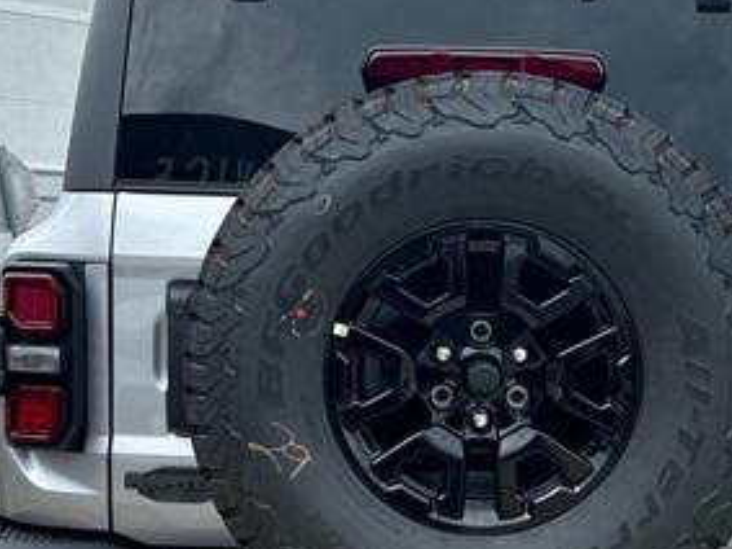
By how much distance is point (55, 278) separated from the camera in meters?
2.22

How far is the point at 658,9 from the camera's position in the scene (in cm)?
236

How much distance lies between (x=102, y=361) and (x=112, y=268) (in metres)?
0.18

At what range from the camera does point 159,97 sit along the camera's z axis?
7.76 ft

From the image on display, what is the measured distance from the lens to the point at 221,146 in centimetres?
233

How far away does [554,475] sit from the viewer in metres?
1.96

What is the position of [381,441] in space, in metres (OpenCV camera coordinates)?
(0.03, 0.29, 2.00)

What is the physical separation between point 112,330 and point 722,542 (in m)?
1.19

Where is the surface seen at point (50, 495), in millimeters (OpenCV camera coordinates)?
(-607, 428, 2242)

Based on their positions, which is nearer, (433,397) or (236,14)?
(433,397)

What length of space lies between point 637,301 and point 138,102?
42.9 inches

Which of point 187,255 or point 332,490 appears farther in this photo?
point 187,255

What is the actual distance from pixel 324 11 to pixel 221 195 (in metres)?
0.44

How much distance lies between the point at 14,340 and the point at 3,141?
122 feet

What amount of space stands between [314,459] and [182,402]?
0.39 metres

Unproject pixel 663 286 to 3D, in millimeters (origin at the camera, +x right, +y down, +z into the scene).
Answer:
(487, 19, 1862)

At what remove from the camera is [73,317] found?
2221mm

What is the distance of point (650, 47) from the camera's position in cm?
235

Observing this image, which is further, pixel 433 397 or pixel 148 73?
pixel 148 73

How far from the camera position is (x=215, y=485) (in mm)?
1903

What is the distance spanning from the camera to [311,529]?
1.86 meters
